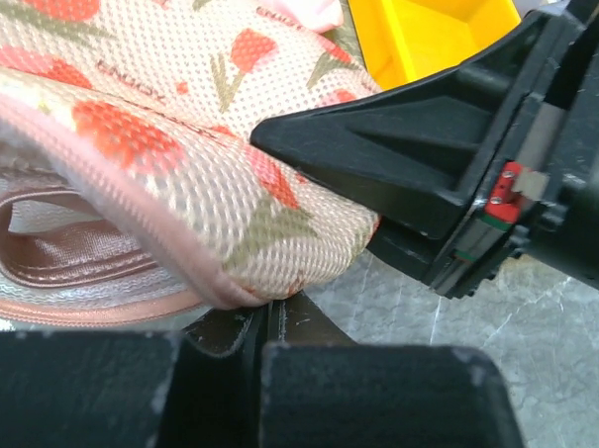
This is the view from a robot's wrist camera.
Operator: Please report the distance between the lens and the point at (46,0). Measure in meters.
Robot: About 0.118 m
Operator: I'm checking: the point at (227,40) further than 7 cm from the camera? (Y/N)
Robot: Y
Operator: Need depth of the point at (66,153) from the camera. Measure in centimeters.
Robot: About 7.5 cm
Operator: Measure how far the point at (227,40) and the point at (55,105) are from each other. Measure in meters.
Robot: About 0.090 m
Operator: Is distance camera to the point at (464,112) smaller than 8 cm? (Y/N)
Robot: N
